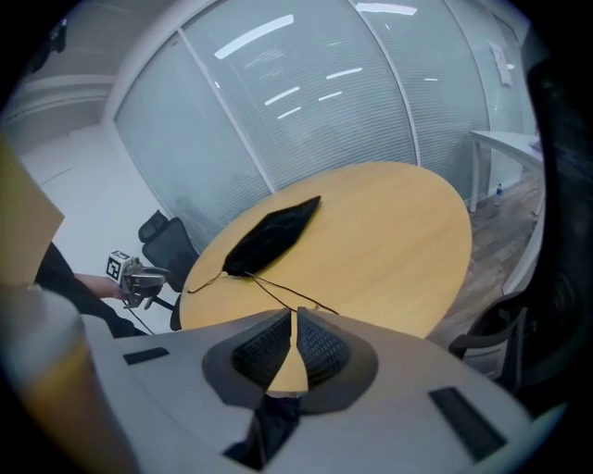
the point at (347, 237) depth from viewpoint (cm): 25.6
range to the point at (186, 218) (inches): 45.9
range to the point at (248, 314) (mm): 211
